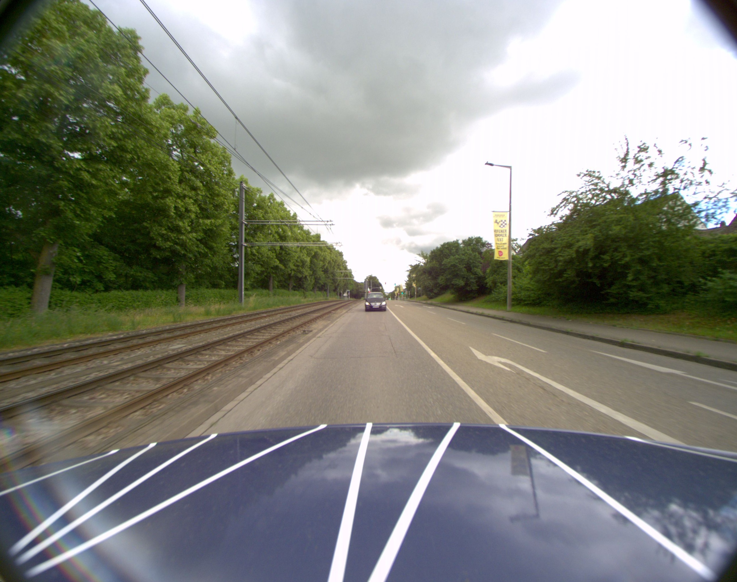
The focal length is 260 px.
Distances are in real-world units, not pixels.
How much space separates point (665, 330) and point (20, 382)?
1807 cm

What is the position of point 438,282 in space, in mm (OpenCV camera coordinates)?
(8817, -1458, 33174)

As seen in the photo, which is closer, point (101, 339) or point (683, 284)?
point (101, 339)

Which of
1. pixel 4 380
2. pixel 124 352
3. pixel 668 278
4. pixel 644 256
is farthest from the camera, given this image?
pixel 668 278

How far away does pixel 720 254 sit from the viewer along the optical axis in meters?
10.4

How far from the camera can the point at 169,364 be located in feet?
20.5

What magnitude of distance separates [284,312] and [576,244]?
731 inches

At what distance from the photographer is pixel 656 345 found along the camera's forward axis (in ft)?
25.0

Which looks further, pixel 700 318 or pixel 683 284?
pixel 683 284

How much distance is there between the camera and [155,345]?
8267 mm

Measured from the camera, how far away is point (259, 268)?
27195 millimetres

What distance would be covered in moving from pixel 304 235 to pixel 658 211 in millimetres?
37587

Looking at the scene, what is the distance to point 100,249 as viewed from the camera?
14.3m

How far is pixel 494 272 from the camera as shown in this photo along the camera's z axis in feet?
81.1

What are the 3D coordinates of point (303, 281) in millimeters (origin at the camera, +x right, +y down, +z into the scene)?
(-12096, -2287, 47402)

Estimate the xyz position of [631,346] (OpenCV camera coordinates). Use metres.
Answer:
(7.68, 1.54, 7.60)

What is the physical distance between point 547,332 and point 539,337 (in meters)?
1.52

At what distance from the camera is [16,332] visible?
25.8 feet

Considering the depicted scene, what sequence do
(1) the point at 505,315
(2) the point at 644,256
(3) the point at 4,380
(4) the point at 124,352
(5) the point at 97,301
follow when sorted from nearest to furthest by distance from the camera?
(3) the point at 4,380 → (4) the point at 124,352 → (2) the point at 644,256 → (5) the point at 97,301 → (1) the point at 505,315

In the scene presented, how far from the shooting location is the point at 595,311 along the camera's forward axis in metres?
13.2

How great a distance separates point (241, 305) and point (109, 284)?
8179 mm

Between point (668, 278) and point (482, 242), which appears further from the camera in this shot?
point (482, 242)

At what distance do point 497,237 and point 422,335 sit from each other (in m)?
13.7
